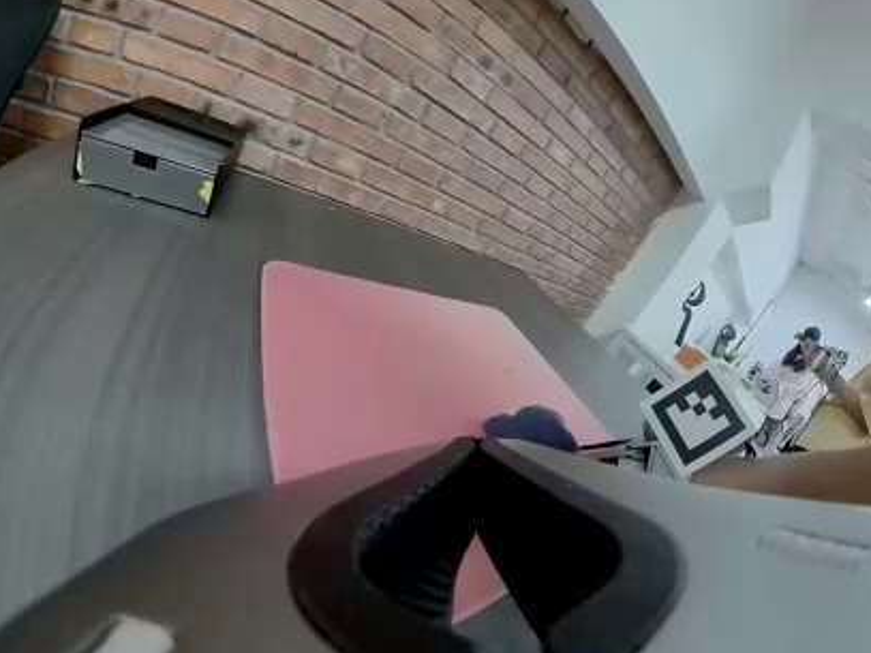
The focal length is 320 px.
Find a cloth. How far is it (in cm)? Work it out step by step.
Location: (529, 429)
Edges: (490, 417), (570, 431)
Size in pixels = sqrt((570 - 490)**2 + (431 - 417)**2) = 81 px
Physical size ~ 8.4 cm
Depth = focal length * physical size / size in pixels = 320 * 8.4 / 81 = 33.2 cm
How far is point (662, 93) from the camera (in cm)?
77.0
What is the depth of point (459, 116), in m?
0.703
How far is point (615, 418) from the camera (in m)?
0.514
